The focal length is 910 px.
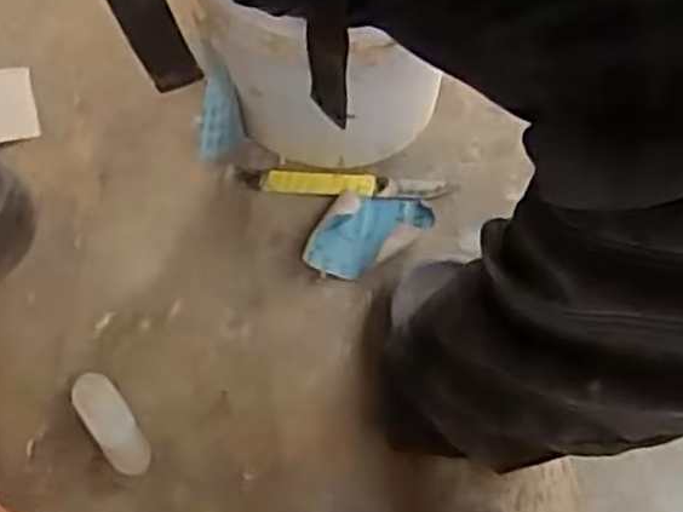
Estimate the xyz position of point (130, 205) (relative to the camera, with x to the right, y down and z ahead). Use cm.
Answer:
(-15.8, -3.9, 68.0)

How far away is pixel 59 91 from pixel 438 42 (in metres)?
0.46

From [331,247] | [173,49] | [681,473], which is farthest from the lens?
[331,247]

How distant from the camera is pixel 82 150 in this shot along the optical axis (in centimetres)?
70.2

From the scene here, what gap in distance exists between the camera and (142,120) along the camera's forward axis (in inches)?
28.02

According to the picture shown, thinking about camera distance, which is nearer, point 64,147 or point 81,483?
point 81,483

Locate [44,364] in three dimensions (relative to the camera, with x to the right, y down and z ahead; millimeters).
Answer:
(-200, 72, 622)

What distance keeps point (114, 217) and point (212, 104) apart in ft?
0.39

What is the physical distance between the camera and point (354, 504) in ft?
1.93

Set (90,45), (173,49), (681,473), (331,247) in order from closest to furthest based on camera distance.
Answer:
(173,49)
(681,473)
(331,247)
(90,45)

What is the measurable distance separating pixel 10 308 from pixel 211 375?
149 mm

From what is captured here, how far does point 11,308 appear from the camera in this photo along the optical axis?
63.7 centimetres

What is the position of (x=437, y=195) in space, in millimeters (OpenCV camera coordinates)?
(72, -46, 683)

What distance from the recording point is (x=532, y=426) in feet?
1.30

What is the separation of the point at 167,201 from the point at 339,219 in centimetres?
13.1

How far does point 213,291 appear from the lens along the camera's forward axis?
0.65 m

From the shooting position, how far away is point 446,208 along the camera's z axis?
685 mm

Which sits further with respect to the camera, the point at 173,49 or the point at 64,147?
the point at 64,147

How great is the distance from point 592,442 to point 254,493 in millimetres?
270

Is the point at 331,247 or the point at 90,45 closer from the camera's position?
the point at 331,247

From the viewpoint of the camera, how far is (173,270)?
656 mm

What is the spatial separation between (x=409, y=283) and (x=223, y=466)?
169 mm

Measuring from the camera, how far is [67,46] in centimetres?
75.0
